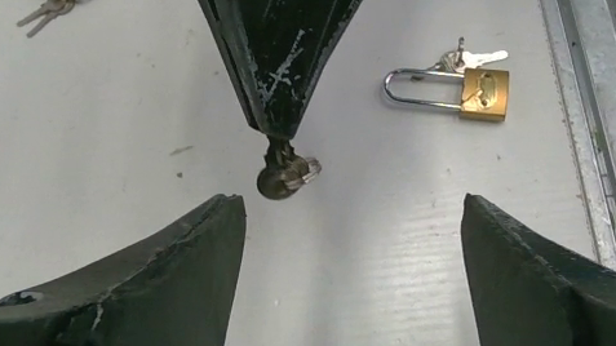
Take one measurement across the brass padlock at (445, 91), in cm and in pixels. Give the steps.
Physical size: about 7.4 cm
Edge pixels: (383, 87), (508, 96)
Size in the image = sqrt((508 - 383)^2 + (96 - 87)^2) = 125 px
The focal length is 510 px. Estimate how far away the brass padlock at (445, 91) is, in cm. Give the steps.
Distance = focal length * physical size / size in the image = 510 * 7.4 / 125 = 30.2 cm
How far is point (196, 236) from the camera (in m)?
0.108
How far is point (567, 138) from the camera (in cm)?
28.5
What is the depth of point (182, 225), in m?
0.115
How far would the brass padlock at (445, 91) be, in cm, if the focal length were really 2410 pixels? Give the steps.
Distance = focal length * physical size / size in the image = 2410 * 7.4 / 125 = 142.7 cm
